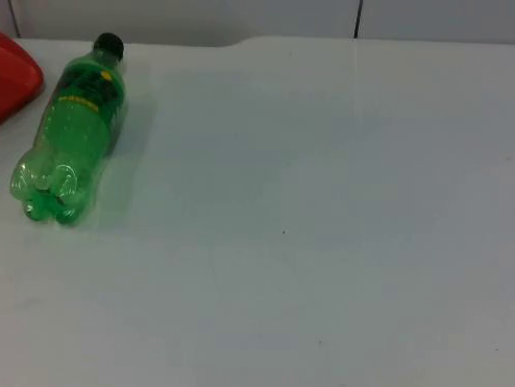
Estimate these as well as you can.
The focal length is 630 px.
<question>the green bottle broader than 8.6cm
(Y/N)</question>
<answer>N</answer>
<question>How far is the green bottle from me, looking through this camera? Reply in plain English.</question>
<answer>Seen from the camera, the green bottle lies at a depth of 50.5cm.</answer>
